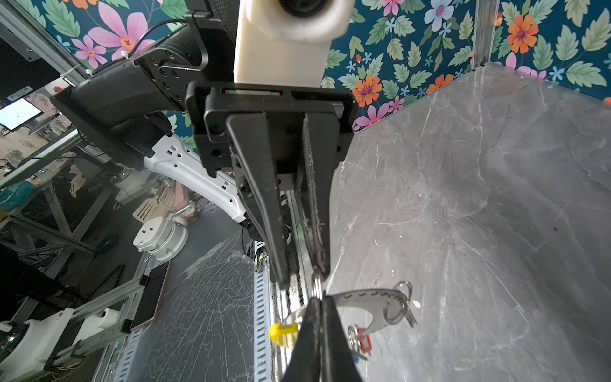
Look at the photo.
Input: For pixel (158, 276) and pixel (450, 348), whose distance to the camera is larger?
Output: Pixel (158, 276).
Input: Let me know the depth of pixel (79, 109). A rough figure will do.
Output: 28 centimeters.
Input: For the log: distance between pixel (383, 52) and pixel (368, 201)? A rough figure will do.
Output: 44 centimeters.
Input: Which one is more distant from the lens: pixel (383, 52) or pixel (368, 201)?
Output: Pixel (383, 52).
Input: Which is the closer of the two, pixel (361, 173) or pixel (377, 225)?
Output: Pixel (377, 225).
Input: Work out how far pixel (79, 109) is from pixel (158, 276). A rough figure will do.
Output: 54 centimeters.
